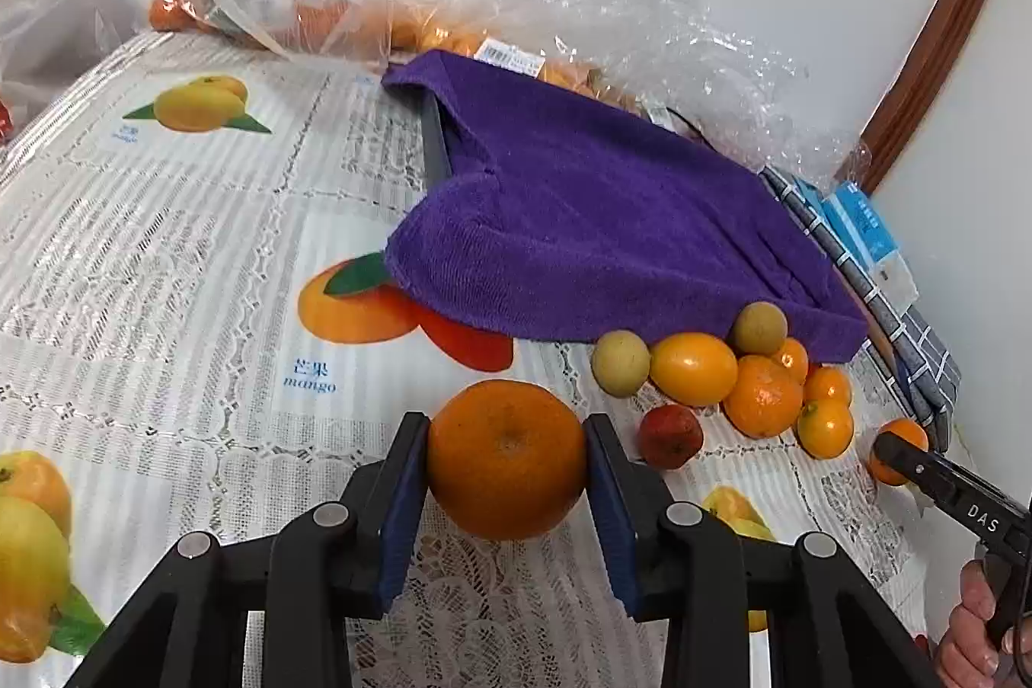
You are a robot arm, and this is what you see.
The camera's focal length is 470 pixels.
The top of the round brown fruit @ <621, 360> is 2.0 centimetres above the table.
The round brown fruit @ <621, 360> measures 2.3 centimetres across.
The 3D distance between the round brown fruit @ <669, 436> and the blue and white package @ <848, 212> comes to 47.2 centimetres.
